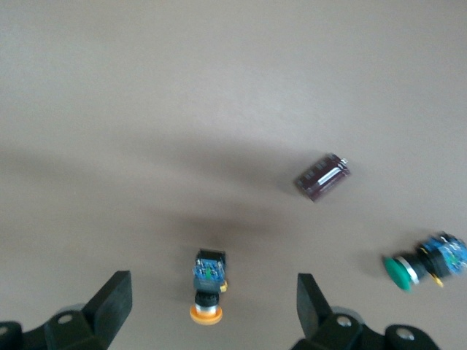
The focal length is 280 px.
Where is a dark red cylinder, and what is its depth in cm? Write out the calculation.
Location: (322, 176)
Opposite edges: (301, 192), (343, 159)
Size in pixels = sqrt((343 - 301)**2 + (192 - 159)**2) = 53 px
True size ~ 5.7 cm
Distance = focal length * true size / size in pixels = 280 * 5.7 / 53 = 30.1 cm
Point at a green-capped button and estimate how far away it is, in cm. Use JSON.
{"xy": [426, 261], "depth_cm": 30.8}
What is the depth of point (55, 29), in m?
0.322
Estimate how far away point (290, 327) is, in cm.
35.8
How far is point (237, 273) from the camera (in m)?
0.351
